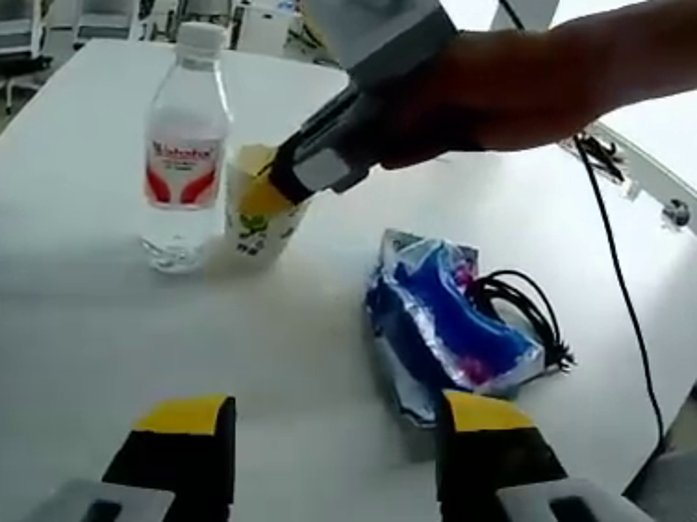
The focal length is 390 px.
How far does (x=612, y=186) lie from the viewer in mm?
1214

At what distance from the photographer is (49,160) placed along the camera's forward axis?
0.319 meters

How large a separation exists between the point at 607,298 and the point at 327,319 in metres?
0.422

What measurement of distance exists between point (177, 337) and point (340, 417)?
0.115 m

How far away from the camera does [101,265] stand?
9.92 inches

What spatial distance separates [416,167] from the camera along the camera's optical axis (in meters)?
0.601

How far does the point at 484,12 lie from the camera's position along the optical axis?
2.959 meters

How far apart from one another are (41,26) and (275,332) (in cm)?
274.3

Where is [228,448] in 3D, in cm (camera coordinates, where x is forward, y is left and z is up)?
(8.7, 2.9, -4.8)

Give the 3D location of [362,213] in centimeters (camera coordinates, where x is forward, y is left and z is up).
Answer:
(43.0, -1.5, 5.2)

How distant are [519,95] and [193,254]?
0.241 m

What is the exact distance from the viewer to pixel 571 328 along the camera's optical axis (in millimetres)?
383

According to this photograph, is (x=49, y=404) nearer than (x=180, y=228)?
Yes

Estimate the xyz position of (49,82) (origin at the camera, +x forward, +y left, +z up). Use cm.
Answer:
(46.6, 51.1, 29.2)

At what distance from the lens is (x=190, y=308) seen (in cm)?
25.5

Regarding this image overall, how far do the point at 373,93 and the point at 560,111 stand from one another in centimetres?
10.0

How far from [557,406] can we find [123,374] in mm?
329

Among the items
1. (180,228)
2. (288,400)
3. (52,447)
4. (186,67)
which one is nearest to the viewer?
(52,447)

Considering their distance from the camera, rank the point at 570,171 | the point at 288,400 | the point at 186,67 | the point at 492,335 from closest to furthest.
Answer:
1. the point at 186,67
2. the point at 288,400
3. the point at 492,335
4. the point at 570,171

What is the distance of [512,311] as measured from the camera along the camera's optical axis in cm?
37.0

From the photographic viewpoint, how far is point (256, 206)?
251 mm

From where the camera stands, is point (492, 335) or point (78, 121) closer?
point (492, 335)

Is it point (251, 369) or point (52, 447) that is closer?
point (52, 447)
